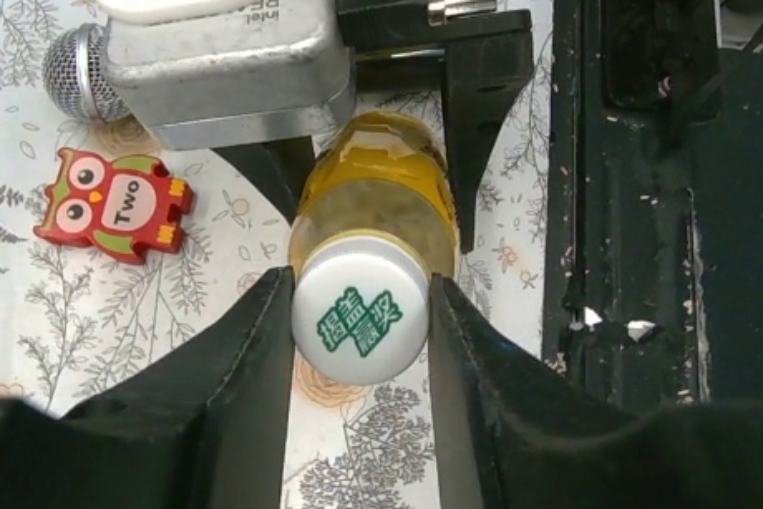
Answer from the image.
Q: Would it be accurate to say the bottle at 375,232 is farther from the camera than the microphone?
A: no
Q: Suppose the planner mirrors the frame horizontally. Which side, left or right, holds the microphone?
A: right
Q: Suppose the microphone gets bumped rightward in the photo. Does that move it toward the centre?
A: yes
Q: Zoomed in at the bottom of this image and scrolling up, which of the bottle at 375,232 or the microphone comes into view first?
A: the bottle
